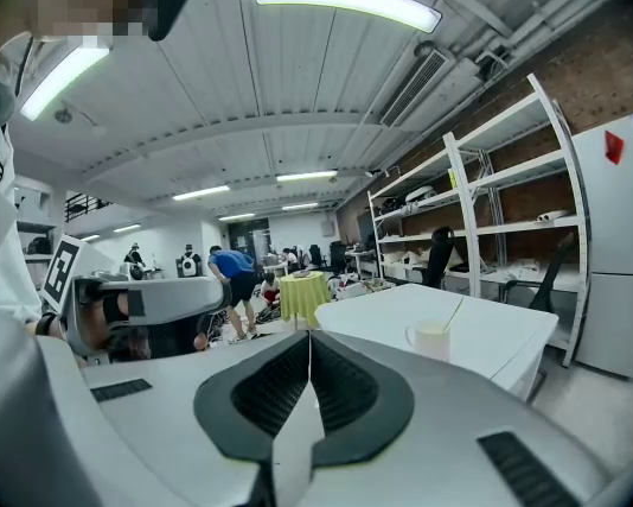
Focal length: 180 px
1. Tell me which of the cup seen at (432, 340) and the point at (356, 146) is more distant from the lens.
the point at (356, 146)
2. camera to the point at (319, 233) distance pls
I need it in metres.
approx. 5.33 metres
3. In this image, is the point at (270, 168) over 8.1 metres away from the camera?
no
